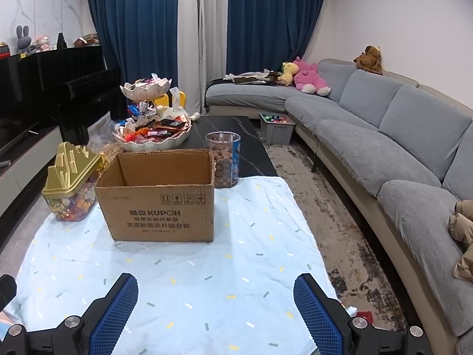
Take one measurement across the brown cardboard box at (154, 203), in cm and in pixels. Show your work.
Actual size ≈ 20.6 cm
Opposite edges: (154, 241), (155, 151)
Apparent size = √((155 − 154)² + (241 − 151)²) = 90 px
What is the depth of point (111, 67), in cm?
224.3
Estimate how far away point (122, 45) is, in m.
2.040
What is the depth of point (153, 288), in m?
0.396
